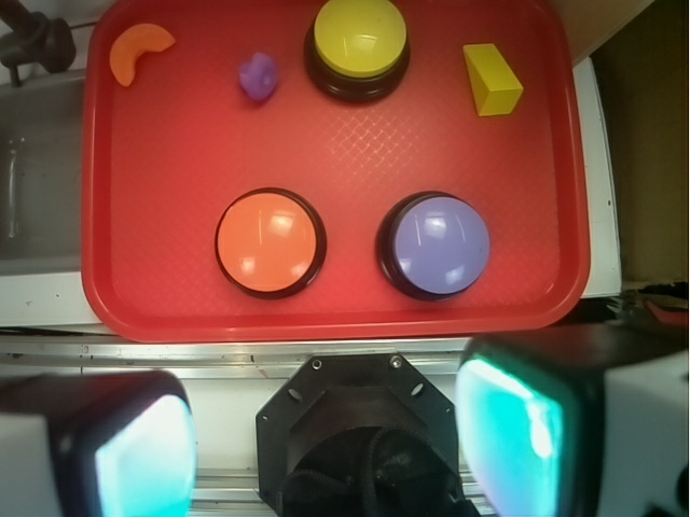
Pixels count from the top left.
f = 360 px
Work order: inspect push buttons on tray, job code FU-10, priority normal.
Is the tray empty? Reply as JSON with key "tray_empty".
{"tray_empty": false}
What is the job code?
FU-10
Hey, how wide's the orange button near (x=268, y=240)? Tell me briefly.
Probably around 7.8 cm.
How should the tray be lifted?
Keep it level, holding opposite edges
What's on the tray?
Three round buttons and three small toy-like pieces
Looking at the picture, what's the actual width of the yellow wedge near (x=494, y=79)? Answer in a sentence.
I'd put it at 3.4 cm.
